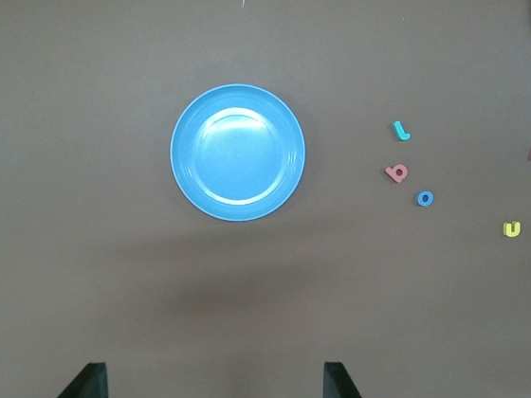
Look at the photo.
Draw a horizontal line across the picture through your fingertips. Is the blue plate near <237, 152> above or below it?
above
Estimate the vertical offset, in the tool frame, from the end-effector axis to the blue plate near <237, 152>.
up 14.8cm
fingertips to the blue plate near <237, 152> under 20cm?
no
